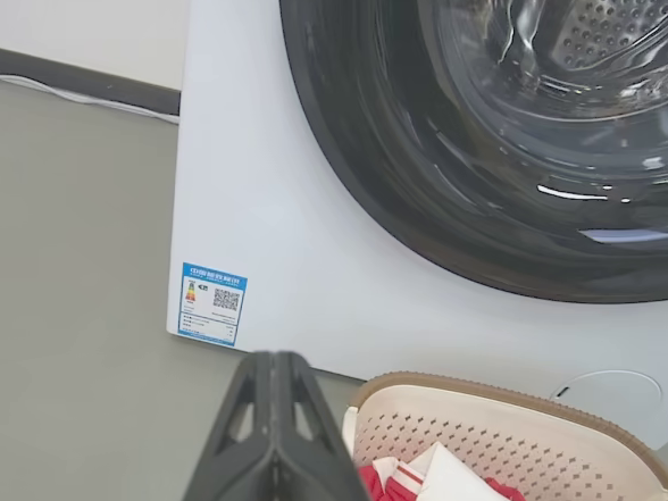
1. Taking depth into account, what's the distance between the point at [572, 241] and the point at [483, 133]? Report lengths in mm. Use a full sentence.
The 3D distance between the point at [572, 241] and the point at [483, 133] comes to 119 mm.
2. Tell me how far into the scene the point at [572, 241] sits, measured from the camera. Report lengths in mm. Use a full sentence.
The range from the camera to the point at [572, 241] is 481 mm.
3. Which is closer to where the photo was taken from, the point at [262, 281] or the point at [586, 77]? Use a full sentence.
Of the two, the point at [262, 281] and the point at [586, 77], the one nearest the camera is the point at [586, 77].
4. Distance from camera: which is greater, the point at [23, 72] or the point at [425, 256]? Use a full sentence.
In this photo, of the point at [23, 72] and the point at [425, 256], the more distant one is the point at [23, 72].
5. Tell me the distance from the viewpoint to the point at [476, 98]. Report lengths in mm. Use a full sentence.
The distance from the camera to the point at [476, 98] is 450 mm.
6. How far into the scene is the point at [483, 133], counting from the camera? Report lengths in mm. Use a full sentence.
The point at [483, 133] lies at roughly 457 mm from the camera.
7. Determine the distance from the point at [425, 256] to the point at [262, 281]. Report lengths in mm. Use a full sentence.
From the point at [425, 256] to the point at [262, 281] it is 180 mm.
